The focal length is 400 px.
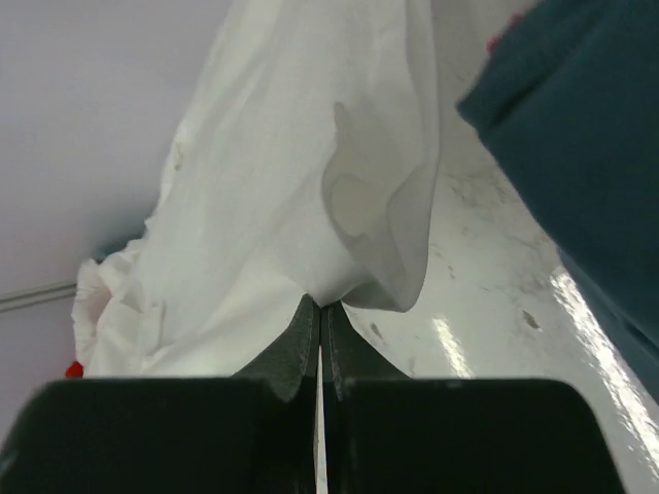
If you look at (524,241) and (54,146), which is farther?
(54,146)

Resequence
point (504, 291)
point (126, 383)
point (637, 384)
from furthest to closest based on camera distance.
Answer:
point (504, 291) > point (637, 384) > point (126, 383)

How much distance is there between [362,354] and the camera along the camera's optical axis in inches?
3.53

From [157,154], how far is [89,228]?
0.226 metres

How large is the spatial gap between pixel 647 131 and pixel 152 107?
17.99 inches

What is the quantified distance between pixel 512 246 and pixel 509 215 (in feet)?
0.060

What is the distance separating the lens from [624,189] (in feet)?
0.429

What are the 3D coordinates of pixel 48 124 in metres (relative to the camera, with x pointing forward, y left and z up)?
(0.414, 0.290, 0.129)

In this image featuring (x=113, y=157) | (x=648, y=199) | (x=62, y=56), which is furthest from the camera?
(x=113, y=157)

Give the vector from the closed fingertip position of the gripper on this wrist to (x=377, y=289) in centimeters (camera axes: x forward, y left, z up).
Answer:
(0.1, -2.0, 0.5)

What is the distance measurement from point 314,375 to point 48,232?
0.696 meters

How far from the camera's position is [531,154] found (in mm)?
149

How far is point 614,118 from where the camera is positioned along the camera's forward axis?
0.131m

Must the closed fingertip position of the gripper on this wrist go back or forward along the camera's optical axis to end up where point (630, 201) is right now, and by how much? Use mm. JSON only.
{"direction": "back", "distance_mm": 19}

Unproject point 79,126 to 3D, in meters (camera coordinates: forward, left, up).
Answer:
(0.433, 0.269, 0.133)

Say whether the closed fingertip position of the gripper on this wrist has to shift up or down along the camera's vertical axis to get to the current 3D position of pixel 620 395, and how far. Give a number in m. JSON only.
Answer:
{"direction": "down", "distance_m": 0.056}

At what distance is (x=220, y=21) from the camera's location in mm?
374

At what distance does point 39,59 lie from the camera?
0.341 metres

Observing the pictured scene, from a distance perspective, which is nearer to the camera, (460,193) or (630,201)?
(630,201)

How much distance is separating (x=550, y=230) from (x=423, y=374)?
0.191 m

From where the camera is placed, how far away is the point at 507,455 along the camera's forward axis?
30 mm

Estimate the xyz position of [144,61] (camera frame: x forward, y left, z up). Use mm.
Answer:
(386, 177, 181)

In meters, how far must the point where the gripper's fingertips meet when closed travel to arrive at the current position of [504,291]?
0.147

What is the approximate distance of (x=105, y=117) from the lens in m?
0.436

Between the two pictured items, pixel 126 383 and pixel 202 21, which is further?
pixel 202 21

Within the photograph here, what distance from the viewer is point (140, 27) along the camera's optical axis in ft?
1.145

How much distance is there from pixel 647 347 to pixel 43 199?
25.18 inches
